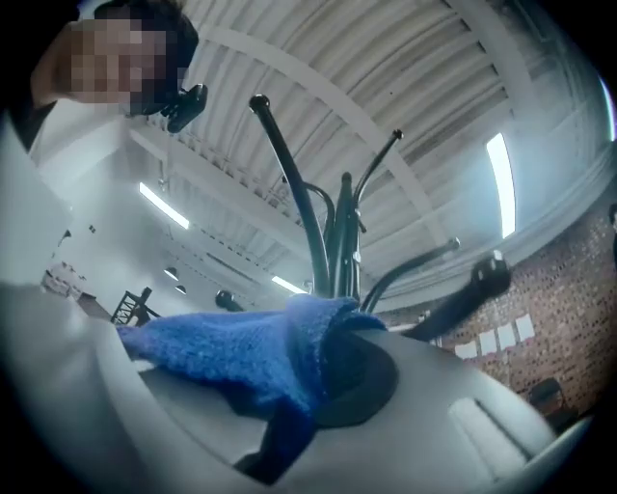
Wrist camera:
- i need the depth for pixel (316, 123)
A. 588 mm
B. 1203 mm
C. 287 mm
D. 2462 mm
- B
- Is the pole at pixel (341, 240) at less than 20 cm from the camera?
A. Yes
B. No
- A
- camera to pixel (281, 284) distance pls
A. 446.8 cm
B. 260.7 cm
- B
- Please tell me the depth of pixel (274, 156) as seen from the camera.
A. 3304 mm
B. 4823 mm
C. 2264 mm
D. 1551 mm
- D
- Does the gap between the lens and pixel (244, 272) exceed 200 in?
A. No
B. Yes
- A
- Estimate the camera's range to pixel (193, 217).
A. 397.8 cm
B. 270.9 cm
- B
